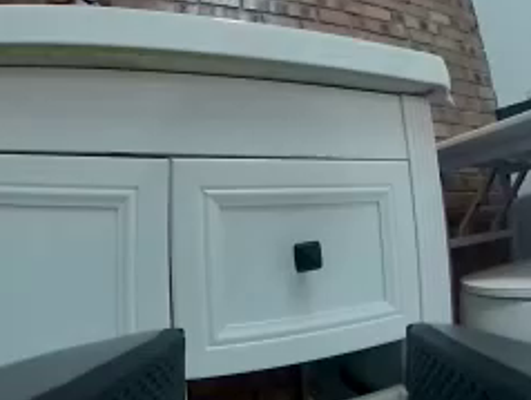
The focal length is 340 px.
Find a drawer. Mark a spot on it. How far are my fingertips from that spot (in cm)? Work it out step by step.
Where the fingertips would meet: pixel (307, 306), depth ≈ 11.0 cm
Drawer: pixel (253, 302), depth ≈ 32.5 cm
Forward = object depth - fingertip depth = 32.5 - 11.0 = 21.5 cm
Right of the fingertips ≈ -3.9 cm
Down from the fingertips ≈ 10.0 cm
Distance = √(forward² + right² + down²) = √(21.5² + (-3.9)² + 10.0²) = 24.0 cm
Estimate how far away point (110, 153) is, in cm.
31.4
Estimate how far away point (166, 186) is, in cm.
32.2
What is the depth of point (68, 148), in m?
0.30
